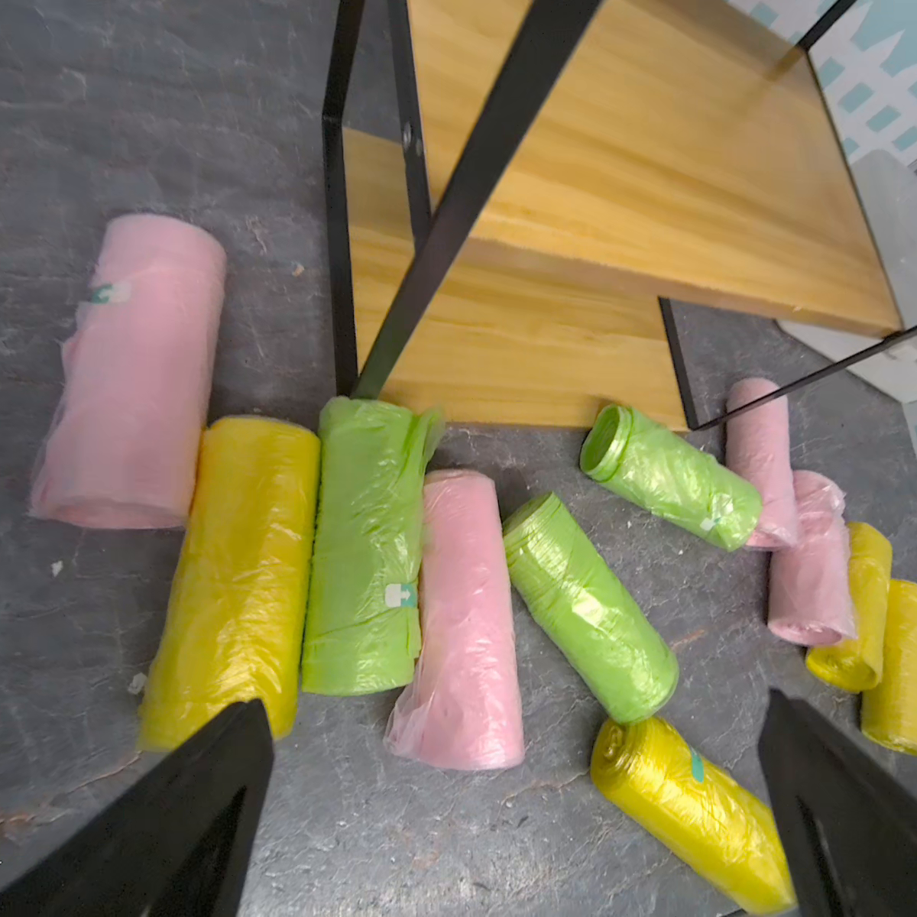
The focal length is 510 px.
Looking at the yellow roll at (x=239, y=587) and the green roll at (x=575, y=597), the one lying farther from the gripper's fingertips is the green roll.
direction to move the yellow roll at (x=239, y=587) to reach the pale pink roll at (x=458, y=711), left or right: right
